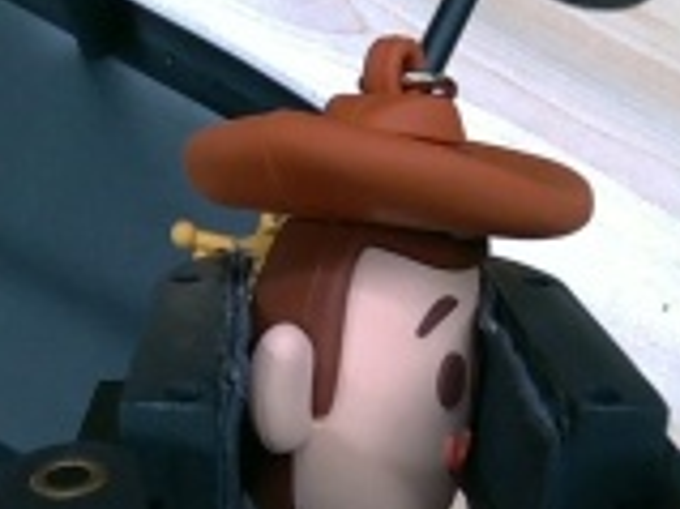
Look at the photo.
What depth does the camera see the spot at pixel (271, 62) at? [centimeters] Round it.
It's about 33 cm away.
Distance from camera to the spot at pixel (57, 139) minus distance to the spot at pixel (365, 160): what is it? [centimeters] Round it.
It's 23 cm farther away.
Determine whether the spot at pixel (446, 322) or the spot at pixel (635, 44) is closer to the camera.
The spot at pixel (446, 322).
